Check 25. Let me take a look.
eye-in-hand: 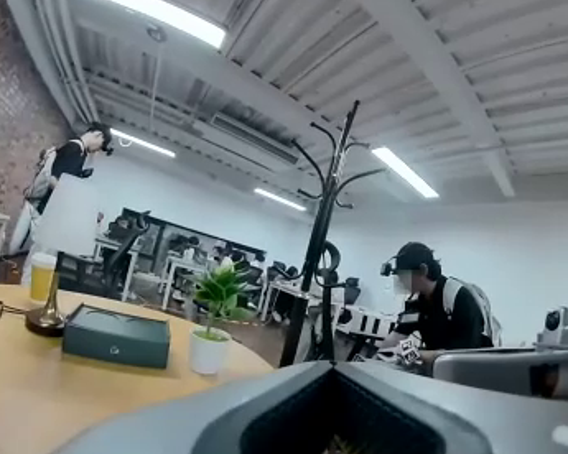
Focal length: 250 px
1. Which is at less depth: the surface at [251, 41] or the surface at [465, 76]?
The surface at [465, 76].
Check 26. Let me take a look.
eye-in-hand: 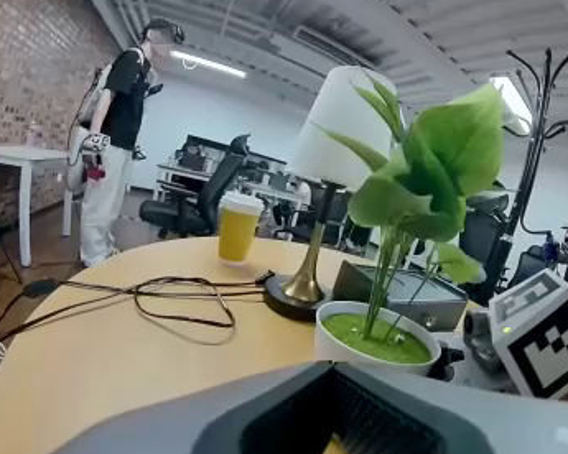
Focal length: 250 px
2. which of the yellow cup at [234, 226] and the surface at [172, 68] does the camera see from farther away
The surface at [172, 68].
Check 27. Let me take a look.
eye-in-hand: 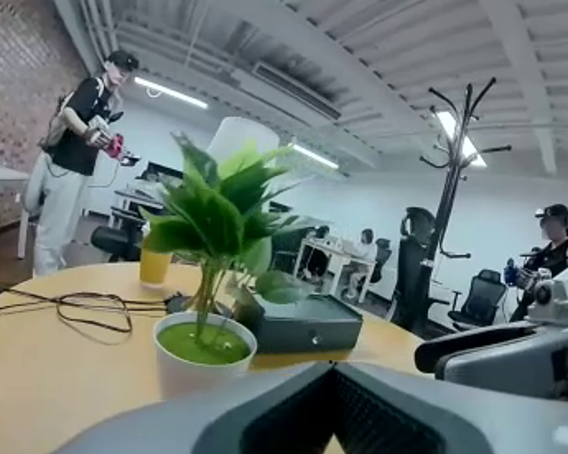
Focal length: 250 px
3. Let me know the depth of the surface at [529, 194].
Approximately 2.5 m.
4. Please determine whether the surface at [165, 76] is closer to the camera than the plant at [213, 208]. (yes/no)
No.
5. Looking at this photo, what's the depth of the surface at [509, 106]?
Approximately 2.0 m.
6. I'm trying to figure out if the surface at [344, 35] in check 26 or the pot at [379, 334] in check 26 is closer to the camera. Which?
The pot at [379, 334] in check 26.
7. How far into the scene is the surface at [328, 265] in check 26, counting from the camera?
Approximately 0.7 m.
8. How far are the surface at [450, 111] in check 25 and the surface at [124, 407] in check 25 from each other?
Approximately 3.0 m.
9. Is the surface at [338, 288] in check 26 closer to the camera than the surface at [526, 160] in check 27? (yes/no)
Yes.
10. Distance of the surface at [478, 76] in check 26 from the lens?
Approximately 2.3 m.
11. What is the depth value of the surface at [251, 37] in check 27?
Approximately 2.7 m.
